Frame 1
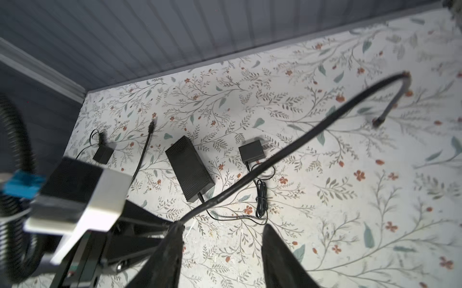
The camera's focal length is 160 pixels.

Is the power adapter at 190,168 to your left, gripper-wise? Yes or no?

yes

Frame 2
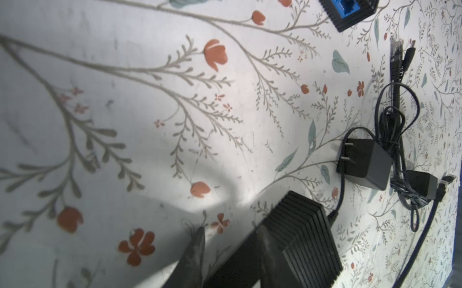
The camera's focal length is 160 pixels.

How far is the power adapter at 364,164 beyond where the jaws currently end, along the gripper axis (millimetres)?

~60 mm

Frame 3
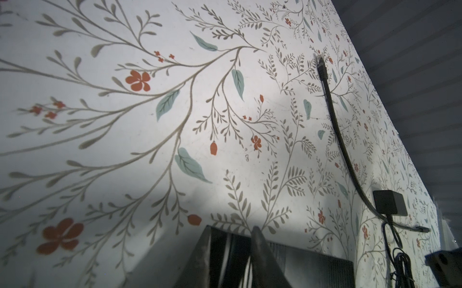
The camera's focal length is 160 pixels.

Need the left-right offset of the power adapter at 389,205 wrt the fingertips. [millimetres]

right 253 mm

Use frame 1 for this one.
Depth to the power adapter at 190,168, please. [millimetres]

~377 mm

